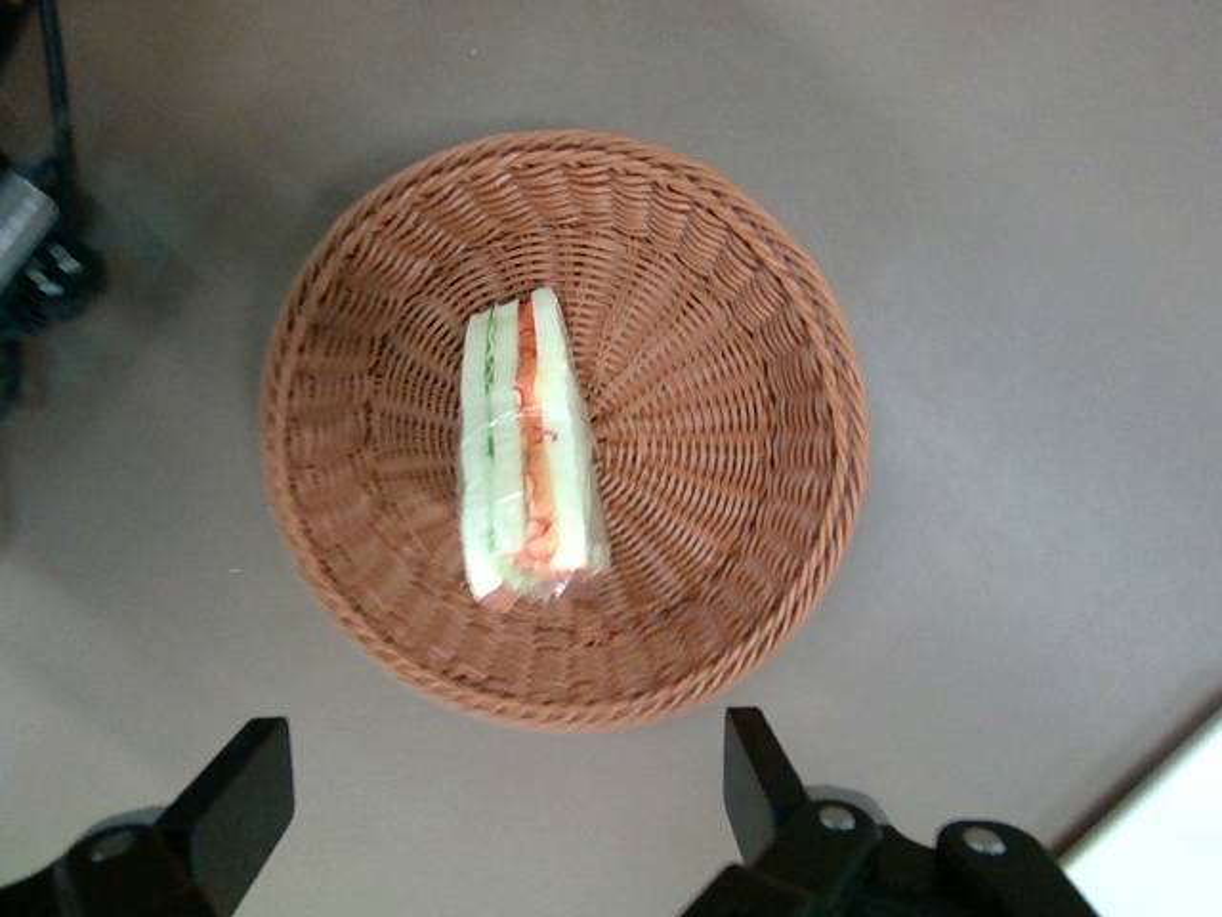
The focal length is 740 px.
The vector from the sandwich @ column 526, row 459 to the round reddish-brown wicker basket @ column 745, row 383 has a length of 0.135 meters.
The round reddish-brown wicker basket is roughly 0.292 meters across.
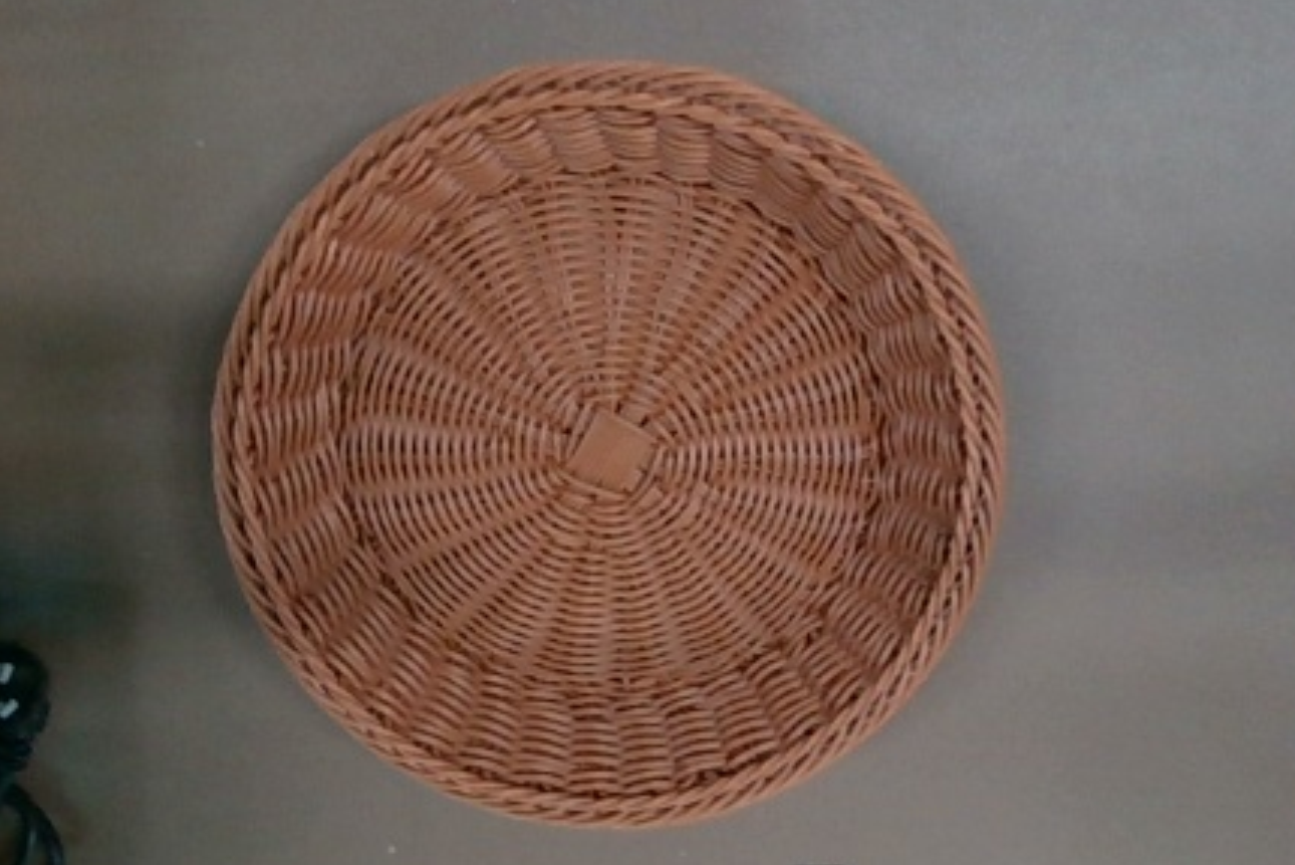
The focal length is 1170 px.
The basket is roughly 0.292 meters across.
